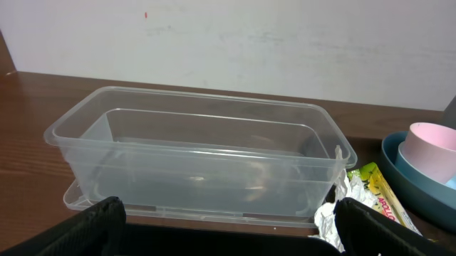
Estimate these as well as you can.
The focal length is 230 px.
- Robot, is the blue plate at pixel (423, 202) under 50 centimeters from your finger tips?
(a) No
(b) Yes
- (b)
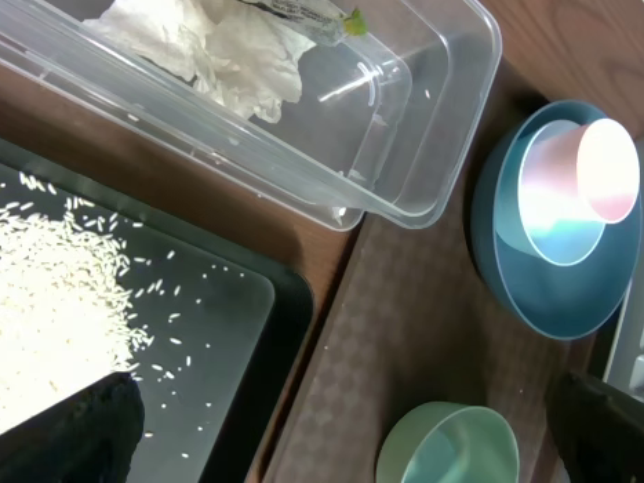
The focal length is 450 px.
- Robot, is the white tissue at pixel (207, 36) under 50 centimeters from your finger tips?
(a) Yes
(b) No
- (a)
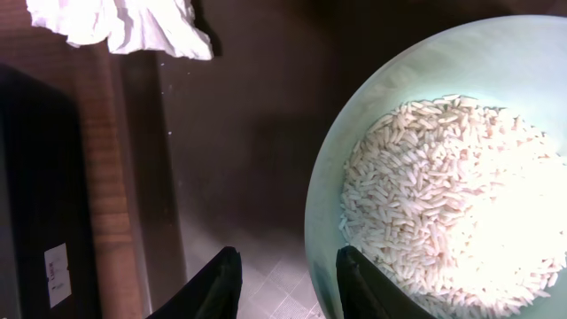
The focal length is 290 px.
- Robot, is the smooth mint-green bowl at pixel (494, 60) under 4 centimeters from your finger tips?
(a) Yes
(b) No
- (b)
